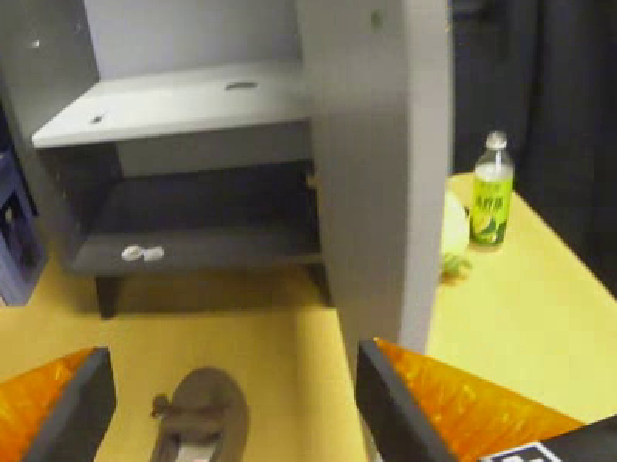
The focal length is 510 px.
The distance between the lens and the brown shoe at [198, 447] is 45.5 cm.
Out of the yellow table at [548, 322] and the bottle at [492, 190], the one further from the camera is the bottle.
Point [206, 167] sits 84.7 cm from the camera.
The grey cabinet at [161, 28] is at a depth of 70.9 cm.
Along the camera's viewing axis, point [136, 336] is 65.8 cm out.
